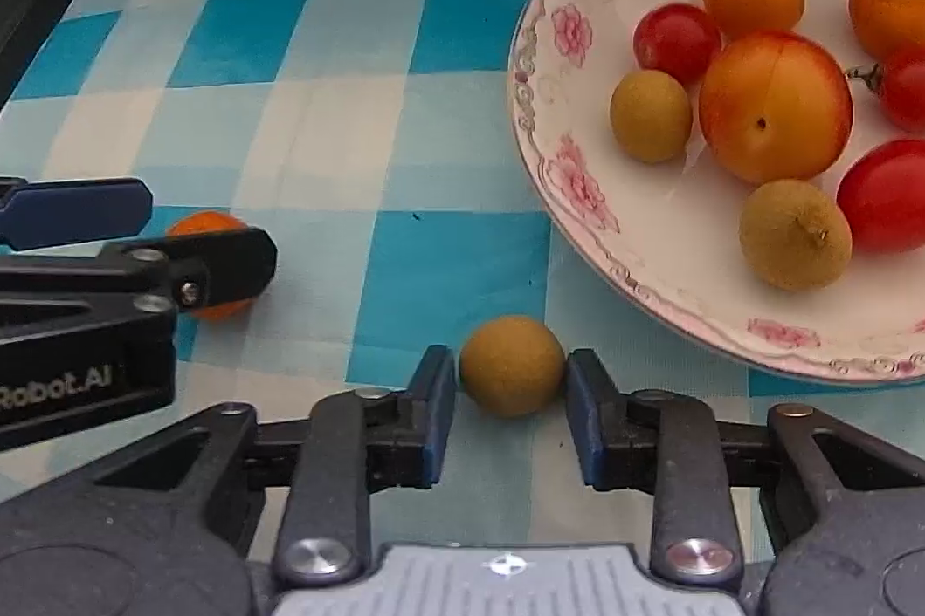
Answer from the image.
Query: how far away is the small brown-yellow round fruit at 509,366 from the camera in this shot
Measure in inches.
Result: 5.5 in
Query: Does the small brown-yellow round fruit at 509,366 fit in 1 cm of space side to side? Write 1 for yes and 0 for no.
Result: 0
